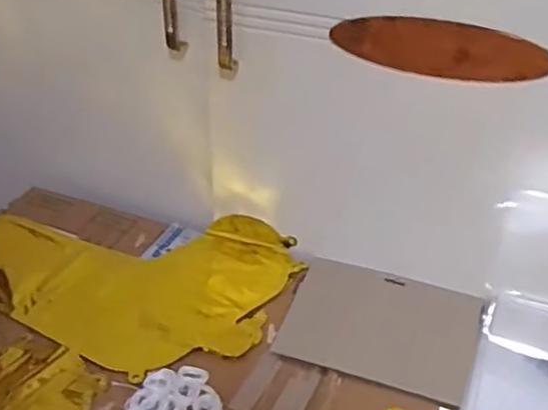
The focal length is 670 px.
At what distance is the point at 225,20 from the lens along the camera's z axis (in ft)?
2.18

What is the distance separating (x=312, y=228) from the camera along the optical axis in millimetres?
803

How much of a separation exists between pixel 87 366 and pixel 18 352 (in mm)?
82

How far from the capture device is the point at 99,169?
111.7cm

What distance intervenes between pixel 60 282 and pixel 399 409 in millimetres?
405

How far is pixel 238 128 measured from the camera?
755 millimetres

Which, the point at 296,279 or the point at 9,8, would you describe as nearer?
the point at 296,279

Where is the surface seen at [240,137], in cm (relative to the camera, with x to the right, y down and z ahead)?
(-3.8, -7.4, 76.2)

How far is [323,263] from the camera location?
795 mm

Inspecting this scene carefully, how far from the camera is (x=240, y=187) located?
2.633 feet

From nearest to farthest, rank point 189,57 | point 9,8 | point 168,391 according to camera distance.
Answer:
1. point 168,391
2. point 189,57
3. point 9,8

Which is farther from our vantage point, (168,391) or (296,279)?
(296,279)

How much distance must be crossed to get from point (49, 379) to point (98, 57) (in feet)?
1.98

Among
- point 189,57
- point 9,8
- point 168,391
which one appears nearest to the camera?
point 168,391

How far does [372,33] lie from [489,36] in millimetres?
103

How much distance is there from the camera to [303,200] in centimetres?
78.7

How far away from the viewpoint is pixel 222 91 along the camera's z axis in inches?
28.49

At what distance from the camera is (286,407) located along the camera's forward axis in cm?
62.0

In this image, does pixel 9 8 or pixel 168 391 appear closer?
pixel 168 391

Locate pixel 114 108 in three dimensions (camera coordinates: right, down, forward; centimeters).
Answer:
(-26.2, -15.5, 111.3)

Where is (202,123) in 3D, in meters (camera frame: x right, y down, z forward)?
(-0.082, -0.091, 0.780)

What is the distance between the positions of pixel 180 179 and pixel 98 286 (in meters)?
0.24

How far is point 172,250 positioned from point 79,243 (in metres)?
0.11
